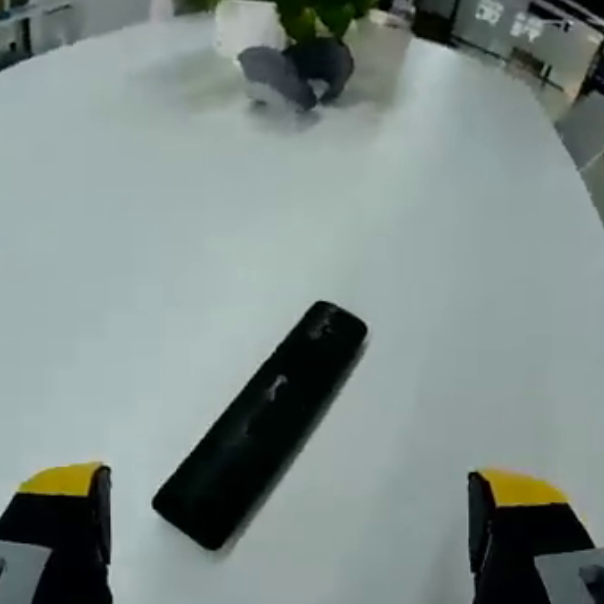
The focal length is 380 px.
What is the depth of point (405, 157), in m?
0.40
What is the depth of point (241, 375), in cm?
20.3
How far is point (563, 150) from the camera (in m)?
0.60
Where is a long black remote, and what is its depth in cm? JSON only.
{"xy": [243, 453], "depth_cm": 16.4}
